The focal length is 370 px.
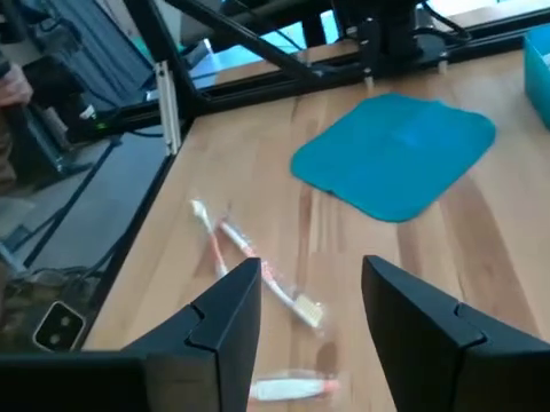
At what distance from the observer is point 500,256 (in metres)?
0.306

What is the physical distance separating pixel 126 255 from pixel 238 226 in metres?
0.143

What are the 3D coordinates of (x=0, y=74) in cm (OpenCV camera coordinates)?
(-35.8, -17.1, 48.8)

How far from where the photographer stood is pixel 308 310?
32.1 centimetres

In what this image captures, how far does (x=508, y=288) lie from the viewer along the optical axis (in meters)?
0.285

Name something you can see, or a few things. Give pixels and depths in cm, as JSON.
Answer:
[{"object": "flat teal lid", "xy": [395, 155], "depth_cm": 43.4}]

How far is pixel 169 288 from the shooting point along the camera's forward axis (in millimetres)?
392

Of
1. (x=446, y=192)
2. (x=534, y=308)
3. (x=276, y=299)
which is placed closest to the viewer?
(x=534, y=308)

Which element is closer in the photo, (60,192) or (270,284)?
(270,284)

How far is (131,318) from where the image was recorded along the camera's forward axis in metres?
0.378

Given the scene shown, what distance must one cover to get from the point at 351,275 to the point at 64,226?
2115 millimetres

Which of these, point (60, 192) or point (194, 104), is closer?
point (194, 104)

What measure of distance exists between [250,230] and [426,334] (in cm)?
35.5

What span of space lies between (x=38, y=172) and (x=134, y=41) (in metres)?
1.286

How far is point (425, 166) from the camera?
1.336 ft

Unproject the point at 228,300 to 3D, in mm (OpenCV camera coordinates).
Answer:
(-9, 19, 76)

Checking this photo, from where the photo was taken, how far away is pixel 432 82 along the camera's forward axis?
0.521 metres

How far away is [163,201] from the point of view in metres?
0.508
